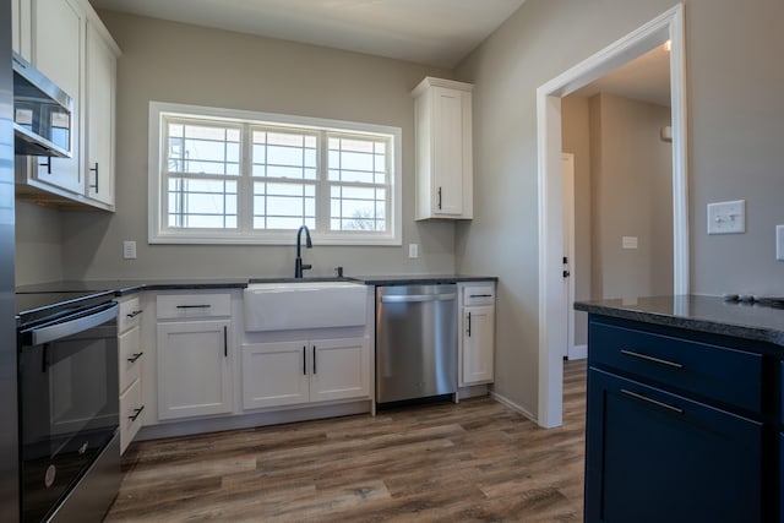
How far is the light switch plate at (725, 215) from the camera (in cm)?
142.1
